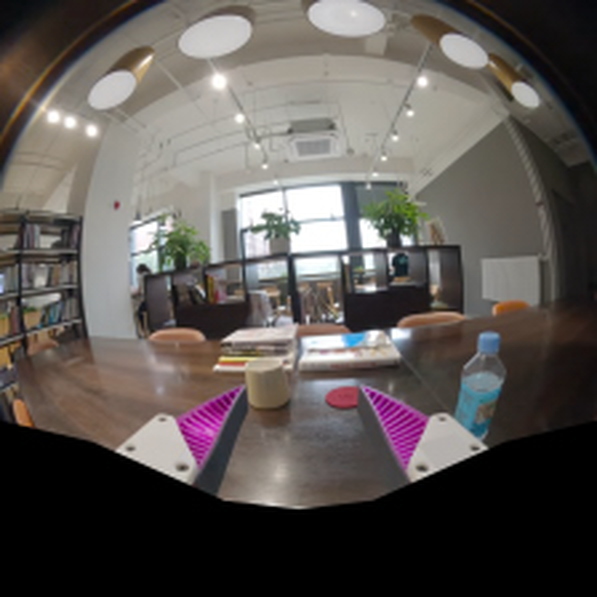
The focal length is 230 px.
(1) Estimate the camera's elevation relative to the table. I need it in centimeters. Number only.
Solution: 25.6
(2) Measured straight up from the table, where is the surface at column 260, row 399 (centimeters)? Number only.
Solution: 2.5
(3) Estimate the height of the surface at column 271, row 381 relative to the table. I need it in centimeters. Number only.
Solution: 6.4
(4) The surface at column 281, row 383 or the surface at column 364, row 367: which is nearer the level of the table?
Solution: surface at column 364, row 367
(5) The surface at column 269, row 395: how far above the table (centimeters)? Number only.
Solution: 3.5
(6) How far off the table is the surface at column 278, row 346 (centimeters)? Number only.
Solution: 6.0
